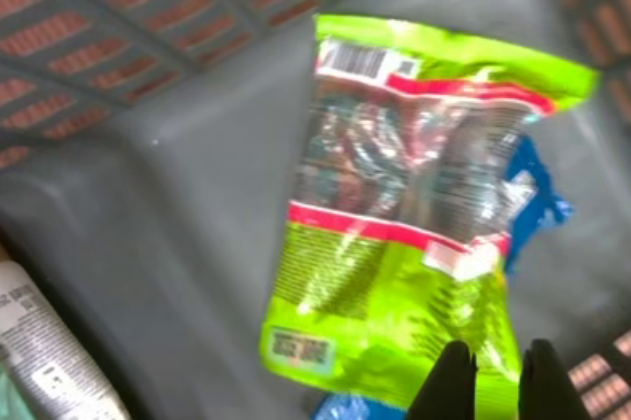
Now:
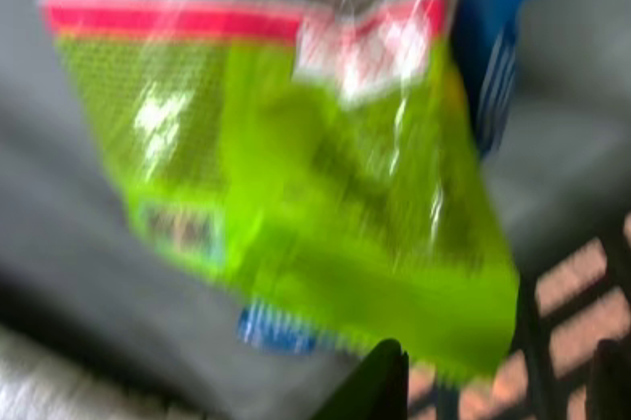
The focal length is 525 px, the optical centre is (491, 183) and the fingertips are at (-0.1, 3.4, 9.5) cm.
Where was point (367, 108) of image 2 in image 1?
[460, 285]
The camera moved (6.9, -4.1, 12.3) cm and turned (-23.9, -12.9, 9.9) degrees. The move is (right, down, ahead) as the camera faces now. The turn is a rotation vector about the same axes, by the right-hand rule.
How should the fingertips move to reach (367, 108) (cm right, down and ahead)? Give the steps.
In image 1: (460, 285)
Lens distortion: small
Without the rotation = (460, 285) rotated by (23.9, 12.9, -9.9) degrees = (579, 56)
Shift in x = 579 − 367 = 212 px
Pixels from centre = 579 − 491 = 88 px
Depth = (focal length × move right − pixels from centre × move ahead) / shift = (525 × 6.9 − 88 × 12.3) / 212 = (3622.5 − 1082.4) / 212 = 2540.1 / 212 = 12.0 cm
Right of the camera = (x − centre x) × depth / focal length = (367 − 491) × 12.0 / 525 = -2.8 cm
Down from the camera = (y − centre y) × depth / focal length = (108 − 183) × 12.0 / 525 = -1.7 cm
From the fingertips = (right, down, depth) − fingertips = (-2.8, -1.7, 12.0) − (-0.1, 3.4, 9.5) = (-2.7, -5.1, 2.5) cm
Between the fingers? no
